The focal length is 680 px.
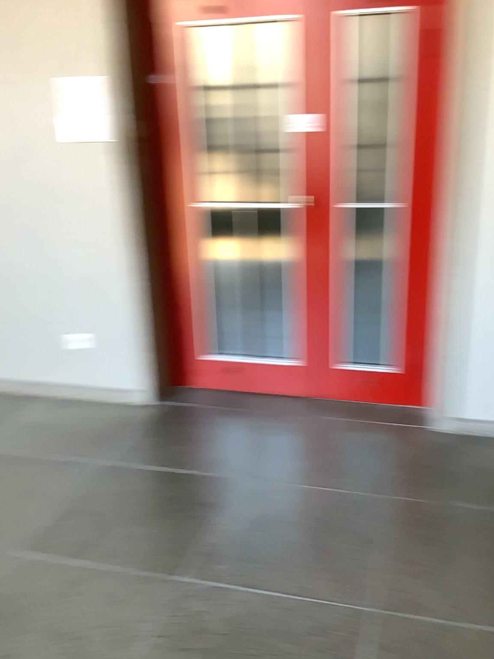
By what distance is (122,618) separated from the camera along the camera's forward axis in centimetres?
220

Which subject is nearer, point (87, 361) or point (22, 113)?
point (22, 113)

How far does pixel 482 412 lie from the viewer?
3.50 m

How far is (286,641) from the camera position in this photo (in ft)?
6.82

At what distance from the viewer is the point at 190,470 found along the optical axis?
3101 mm

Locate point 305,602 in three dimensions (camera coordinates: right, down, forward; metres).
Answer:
(0.19, 0.90, 2.24)

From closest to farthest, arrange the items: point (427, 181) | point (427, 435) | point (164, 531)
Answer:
point (164, 531) → point (427, 181) → point (427, 435)

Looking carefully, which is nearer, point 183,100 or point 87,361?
point 183,100

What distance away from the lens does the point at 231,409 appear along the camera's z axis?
371 cm

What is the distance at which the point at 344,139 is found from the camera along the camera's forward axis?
333 cm

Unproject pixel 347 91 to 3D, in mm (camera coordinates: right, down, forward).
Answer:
(480, -1137, 3263)

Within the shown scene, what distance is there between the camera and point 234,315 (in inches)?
152

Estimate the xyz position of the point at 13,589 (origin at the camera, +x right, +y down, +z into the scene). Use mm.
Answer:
(-804, 895, 2364)

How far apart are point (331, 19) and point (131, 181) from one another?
50.9 inches

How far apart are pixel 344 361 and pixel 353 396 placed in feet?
0.66

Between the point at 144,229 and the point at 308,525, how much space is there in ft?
6.04

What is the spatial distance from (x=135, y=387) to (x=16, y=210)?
1.16 metres

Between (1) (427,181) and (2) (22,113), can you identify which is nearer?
(1) (427,181)

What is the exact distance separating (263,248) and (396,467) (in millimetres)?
1328

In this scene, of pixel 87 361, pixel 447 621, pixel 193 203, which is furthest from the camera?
pixel 87 361

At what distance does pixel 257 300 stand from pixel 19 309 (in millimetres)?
1327

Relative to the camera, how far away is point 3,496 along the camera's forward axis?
2952 millimetres

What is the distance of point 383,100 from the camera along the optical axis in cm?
323
